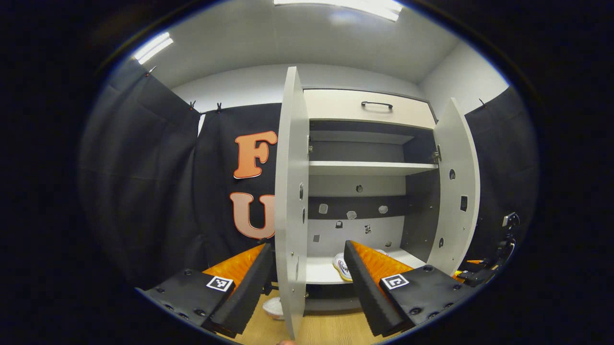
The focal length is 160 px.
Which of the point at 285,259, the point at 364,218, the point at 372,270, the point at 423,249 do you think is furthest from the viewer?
the point at 364,218

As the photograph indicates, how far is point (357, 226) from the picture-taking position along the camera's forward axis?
27.23 inches

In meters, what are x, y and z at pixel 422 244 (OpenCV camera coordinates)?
(0.505, 0.339, 0.459)

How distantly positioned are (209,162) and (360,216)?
0.967m

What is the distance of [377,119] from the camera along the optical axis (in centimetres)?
48.5

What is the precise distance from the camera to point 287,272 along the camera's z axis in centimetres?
17.2

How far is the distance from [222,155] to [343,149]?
745 mm

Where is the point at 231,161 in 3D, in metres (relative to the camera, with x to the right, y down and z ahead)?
(-0.468, -0.097, 0.873)

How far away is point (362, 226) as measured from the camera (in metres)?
0.689

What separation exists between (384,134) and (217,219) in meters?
1.068

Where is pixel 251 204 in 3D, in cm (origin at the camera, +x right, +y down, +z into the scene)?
(-31.4, 19.0, 81.5)

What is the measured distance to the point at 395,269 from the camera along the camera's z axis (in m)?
0.075

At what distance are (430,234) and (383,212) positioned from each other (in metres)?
0.287

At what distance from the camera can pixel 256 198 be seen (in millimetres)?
823

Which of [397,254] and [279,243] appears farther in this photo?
[397,254]

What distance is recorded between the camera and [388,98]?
0.499 m

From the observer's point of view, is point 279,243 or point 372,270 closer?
point 372,270

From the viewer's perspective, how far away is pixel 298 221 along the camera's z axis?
0.859ft

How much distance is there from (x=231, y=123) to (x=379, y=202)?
108.2 cm

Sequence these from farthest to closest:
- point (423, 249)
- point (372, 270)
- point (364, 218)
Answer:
point (364, 218), point (423, 249), point (372, 270)

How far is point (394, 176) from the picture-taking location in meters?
0.720

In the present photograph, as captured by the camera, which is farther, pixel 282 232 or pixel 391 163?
pixel 391 163

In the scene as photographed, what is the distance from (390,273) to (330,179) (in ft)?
2.227
